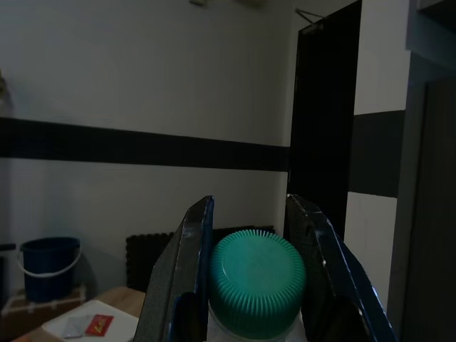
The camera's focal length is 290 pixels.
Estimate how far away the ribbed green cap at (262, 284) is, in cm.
7.6
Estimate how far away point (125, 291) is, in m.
0.787
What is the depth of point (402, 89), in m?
0.858
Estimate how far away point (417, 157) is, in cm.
88.6
